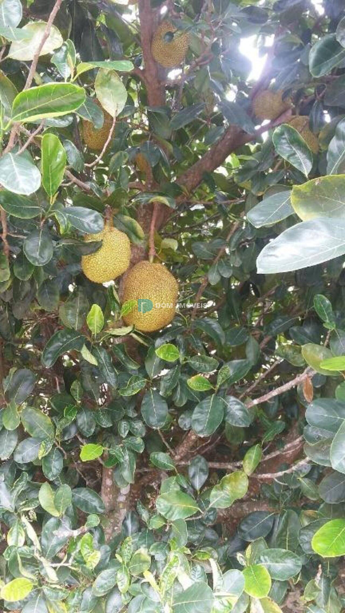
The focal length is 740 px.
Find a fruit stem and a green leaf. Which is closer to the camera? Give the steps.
Fruit stem: pixel (153, 233), depth: about 281.9 cm
Green leaf: pixel (47, 101), depth: about 178.1 cm
Compare the depths: 178.1 < 281.9
Closer: green leaf
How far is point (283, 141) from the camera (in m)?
2.168
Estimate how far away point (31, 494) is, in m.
2.520
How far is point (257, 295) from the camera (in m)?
3.180
